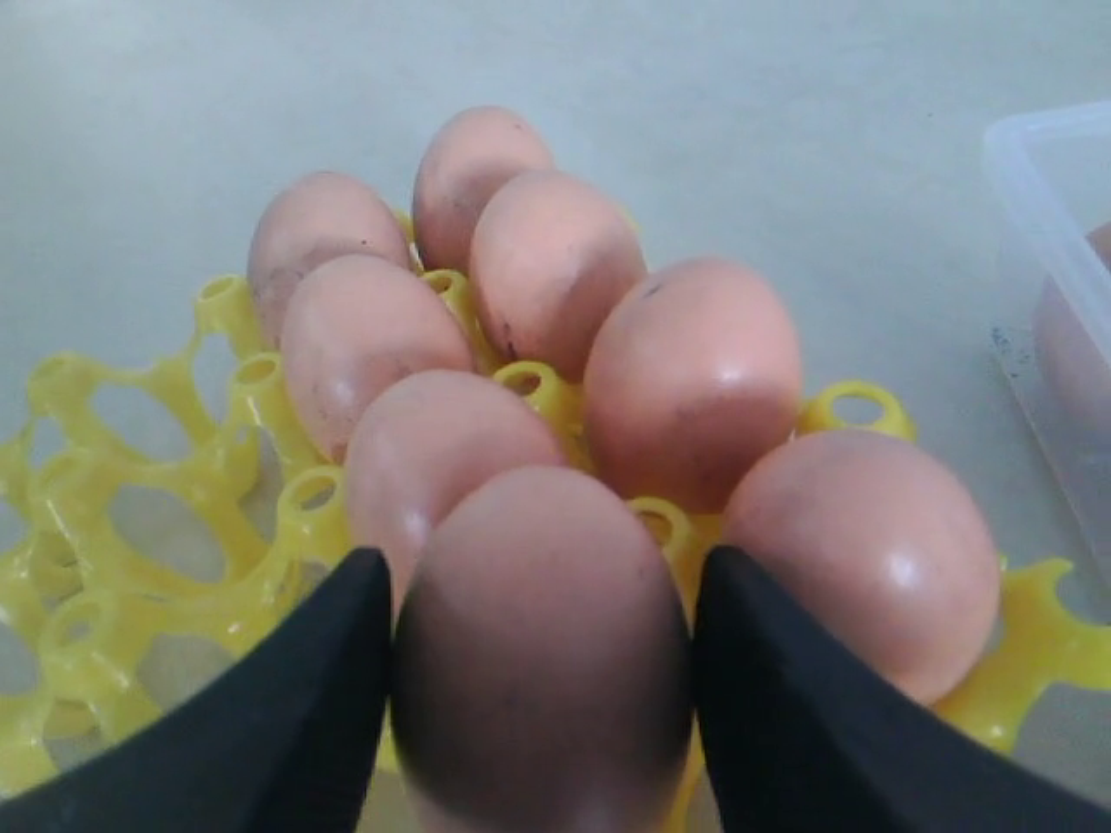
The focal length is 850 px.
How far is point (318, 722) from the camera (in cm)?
8.0
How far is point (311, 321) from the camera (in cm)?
17.8
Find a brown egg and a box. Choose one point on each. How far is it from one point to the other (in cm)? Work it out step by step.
Brown egg: pixel (542, 695), depth ≈ 9.6 cm
Box: pixel (1047, 160), depth ≈ 21.5 cm
Gap in the image plane ≈ 15.3 cm
Depth gap = 21.5 − 9.6 = 11.9 cm
Total distance = √(gap in the image plane² + depth gap²) = √(15.3² + 11.9²) = 19.4 cm
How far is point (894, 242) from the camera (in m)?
0.273
